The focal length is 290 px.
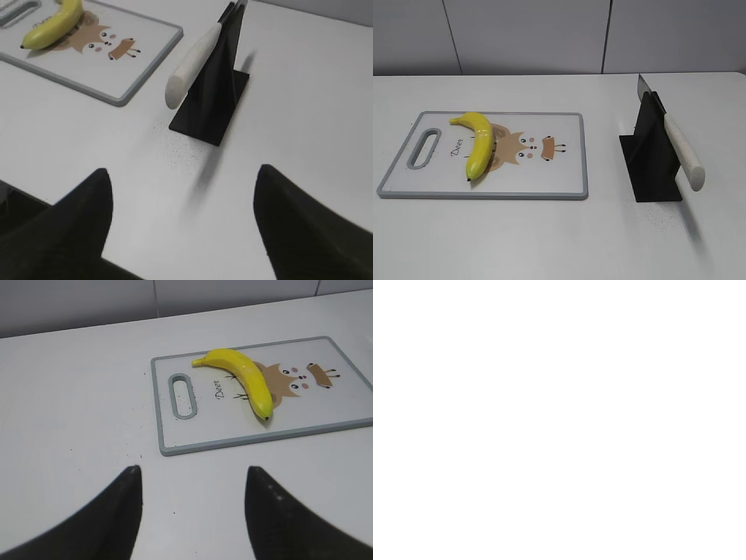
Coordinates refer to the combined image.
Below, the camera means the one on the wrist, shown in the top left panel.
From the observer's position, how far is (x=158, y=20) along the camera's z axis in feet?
1.86

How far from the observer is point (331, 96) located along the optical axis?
1.498 ft

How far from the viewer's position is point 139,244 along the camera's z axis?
31.7cm

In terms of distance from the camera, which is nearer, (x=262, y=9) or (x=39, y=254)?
(x=39, y=254)

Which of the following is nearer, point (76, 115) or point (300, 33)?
point (76, 115)

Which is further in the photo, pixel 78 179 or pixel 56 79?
pixel 56 79

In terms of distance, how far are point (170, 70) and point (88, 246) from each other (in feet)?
1.38

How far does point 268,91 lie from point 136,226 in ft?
0.94

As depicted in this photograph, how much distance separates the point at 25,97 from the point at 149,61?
7.92 inches

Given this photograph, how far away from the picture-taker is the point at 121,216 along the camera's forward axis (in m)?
0.34

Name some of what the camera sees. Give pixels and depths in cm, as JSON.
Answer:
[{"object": "white handle", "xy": [189, 64], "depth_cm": 27.4}, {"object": "black stand", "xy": [213, 111], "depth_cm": 41.7}, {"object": "plastic banana", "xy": [53, 25], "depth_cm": 50.2}, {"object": "grey-rimmed cutting board", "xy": [125, 96], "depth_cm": 43.9}]

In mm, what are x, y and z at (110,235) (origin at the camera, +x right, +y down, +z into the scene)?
(-86, 119, 322)

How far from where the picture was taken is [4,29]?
0.55 meters

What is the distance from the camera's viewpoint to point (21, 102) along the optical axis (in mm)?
439

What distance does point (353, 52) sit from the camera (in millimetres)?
524

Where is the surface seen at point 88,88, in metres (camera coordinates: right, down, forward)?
(-0.155, -0.064, 0.451)

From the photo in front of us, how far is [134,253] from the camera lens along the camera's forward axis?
311 mm

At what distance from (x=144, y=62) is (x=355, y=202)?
1.221ft
